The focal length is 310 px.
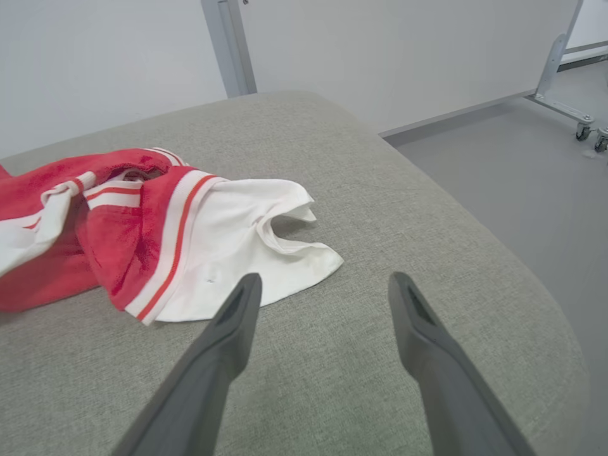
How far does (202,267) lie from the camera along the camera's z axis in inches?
8.21

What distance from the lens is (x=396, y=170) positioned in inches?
12.33

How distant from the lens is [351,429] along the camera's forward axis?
16.2 centimetres

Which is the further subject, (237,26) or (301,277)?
(237,26)

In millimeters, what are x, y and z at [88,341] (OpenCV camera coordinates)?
(-135, 71, 199)

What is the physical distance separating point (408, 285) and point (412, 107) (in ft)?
3.22

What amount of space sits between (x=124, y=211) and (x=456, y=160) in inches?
39.10

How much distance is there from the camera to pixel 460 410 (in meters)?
0.06

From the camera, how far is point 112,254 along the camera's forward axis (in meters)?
0.19

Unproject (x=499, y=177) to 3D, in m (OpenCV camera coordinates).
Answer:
(0.568, -0.147, 0.889)

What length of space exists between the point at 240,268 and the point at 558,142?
1.18 meters

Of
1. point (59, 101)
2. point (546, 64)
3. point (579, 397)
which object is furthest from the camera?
point (546, 64)

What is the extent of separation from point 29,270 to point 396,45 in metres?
0.88

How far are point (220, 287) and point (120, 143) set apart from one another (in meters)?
0.28

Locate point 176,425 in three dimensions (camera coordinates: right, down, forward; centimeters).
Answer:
(-2.5, 3.9, 6.2)

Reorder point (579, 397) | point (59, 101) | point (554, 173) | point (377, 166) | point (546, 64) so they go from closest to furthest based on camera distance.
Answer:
1. point (579, 397)
2. point (377, 166)
3. point (59, 101)
4. point (554, 173)
5. point (546, 64)

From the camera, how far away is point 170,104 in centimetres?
60.6

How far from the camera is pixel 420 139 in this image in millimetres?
1082

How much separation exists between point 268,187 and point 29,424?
0.632 feet

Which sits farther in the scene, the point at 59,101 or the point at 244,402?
the point at 59,101

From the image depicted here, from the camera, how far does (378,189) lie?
29.1cm

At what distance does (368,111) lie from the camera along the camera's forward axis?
88.7cm

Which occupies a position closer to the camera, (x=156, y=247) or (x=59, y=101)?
(x=156, y=247)
